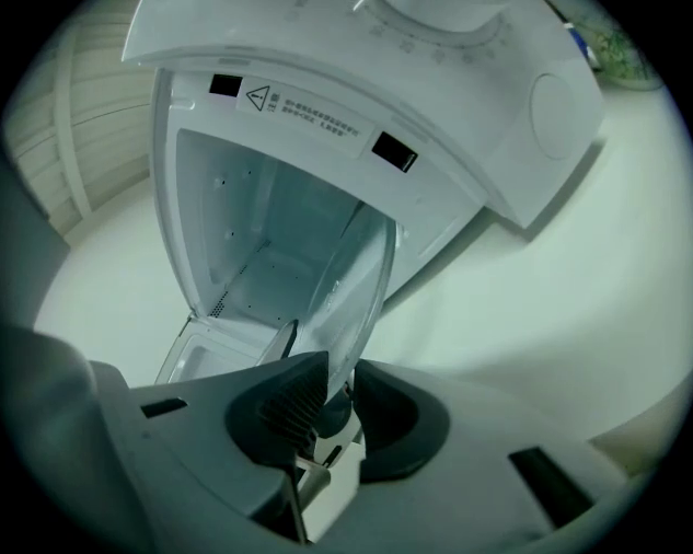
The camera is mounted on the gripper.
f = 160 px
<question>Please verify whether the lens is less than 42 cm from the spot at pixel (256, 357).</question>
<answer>yes</answer>
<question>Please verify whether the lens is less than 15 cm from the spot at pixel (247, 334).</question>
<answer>no</answer>
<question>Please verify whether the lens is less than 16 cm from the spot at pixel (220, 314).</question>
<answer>no</answer>
